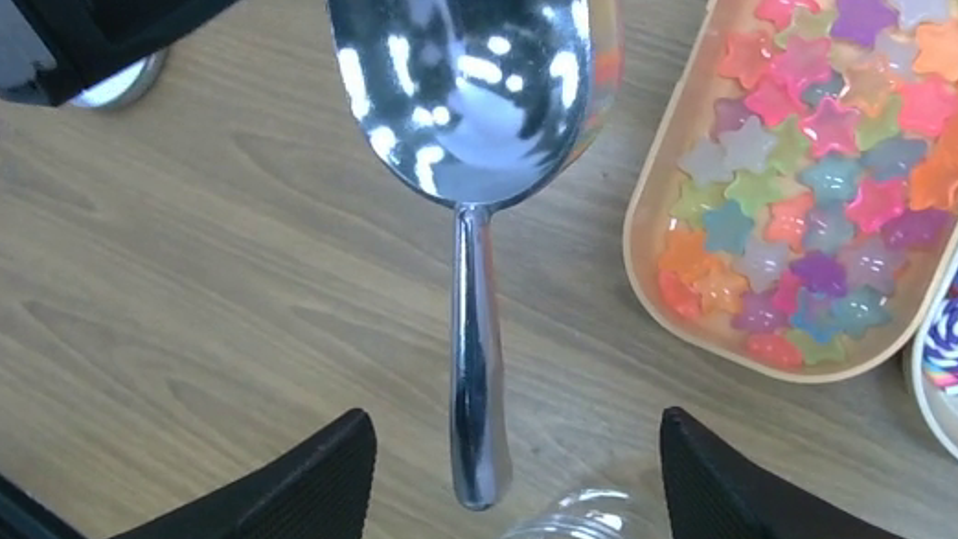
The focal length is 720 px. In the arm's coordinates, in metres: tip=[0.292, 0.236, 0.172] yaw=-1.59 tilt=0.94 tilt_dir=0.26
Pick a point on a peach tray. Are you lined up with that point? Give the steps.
Peach tray: at (775, 366)
Where the gripper would land if it went straight down: (513, 426)
Gap right in the picture: about 0.046 m
Gap up in the picture: about 0.008 m
Picture right, in the arm's axes = (cos(yaw), sin(yaw)) = (cos(-1.59), sin(-1.59)) = (-0.019, -1.000)
Picture up, in the arm's axes = (-sin(yaw), cos(yaw)) = (1.000, -0.019)
Move = gap right * picture right + gap up * picture up = 0.046 * (-0.019, -1.000) + 0.008 * (1.000, -0.019) = (0.007, -0.046) m
Goal = tip + move = (0.292, 0.236) + (0.007, -0.046) = (0.299, 0.190) m
Length of the move = sqrt(0.007^2 + (-0.046)^2) = 0.047 m
Lined up (within 0.02 m)? 0.047 >= 0.02, so no
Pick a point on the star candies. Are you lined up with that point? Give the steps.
Star candies: at (850, 126)
Where the gripper would land if it went straight down: (513, 426)
Gap right in the picture: about 0.072 m
Gap up in the picture: about 0.094 m
Picture right, in the arm's axes = (cos(yaw), sin(yaw)) = (cos(-1.59), sin(-1.59)) = (-0.019, -1.000)
Picture up, in the arm's axes = (-sin(yaw), cos(yaw)) = (1.000, -0.019)
Move = gap right * picture right + gap up * picture up = 0.072 * (-0.019, -1.000) + 0.094 * (1.000, -0.019) = (0.093, -0.074) m
Goal = tip + move = (0.292, 0.236) + (0.093, -0.074) = (0.385, 0.162) m
Length of the move = sqrt(0.093^2 + (-0.074)^2) = 0.119 m
Lined up (within 0.02 m)? 0.119 >= 0.02, so no
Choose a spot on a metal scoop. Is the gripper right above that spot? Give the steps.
Metal scoop: at (466, 54)
Where the gripper would land if it went straight down: (513, 426)
Gap right in the picture: about -0.003 m
Gap up in the picture: about 0.073 m
Picture right, in the arm's axes = (cos(yaw), sin(yaw)) = (cos(-1.59), sin(-1.59)) = (-0.019, -1.000)
Picture up, in the arm's axes = (-sin(yaw), cos(yaw)) = (1.000, -0.019)
Move = gap right * picture right + gap up * picture up = -0.003 * (-0.019, -1.000) + 0.073 * (1.000, -0.019) = (0.073, 0.002) m
Goal = tip + move = (0.292, 0.236) + (0.073, 0.002) = (0.365, 0.238) m
Length of the move = sqrt(0.073^2 + 0.002^2) = 0.073 m
Lined up (within 0.02 m)? 0.073 >= 0.02, so no
